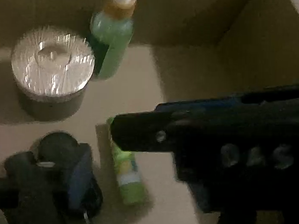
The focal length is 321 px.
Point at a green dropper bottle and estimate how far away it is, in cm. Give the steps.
Pixel: (112, 36)
Endpoints: (90, 20), (132, 26)
Span in pixels = √((132 - 90)² + (26 - 20)²) = 42 px
Physical span ≈ 3.1 cm
Depth = focal length · physical span / span in pixels = 321 · 3.1 / 42 = 23.7 cm
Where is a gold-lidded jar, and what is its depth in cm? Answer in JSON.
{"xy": [51, 75], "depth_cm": 20.7}
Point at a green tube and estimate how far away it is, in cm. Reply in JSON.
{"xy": [129, 176], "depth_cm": 21.2}
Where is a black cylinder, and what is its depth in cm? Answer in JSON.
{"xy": [59, 148], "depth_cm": 20.9}
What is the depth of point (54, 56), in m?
0.214
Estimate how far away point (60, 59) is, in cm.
21.4
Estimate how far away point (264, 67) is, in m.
0.257
